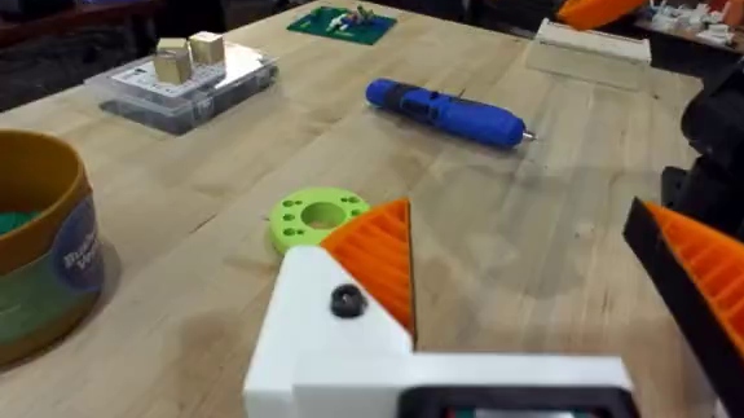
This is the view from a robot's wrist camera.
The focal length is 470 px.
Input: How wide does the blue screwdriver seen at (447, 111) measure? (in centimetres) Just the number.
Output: 4
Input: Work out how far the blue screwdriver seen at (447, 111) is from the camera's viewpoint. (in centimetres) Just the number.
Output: 56
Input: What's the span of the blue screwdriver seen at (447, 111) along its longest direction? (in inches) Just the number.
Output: 9
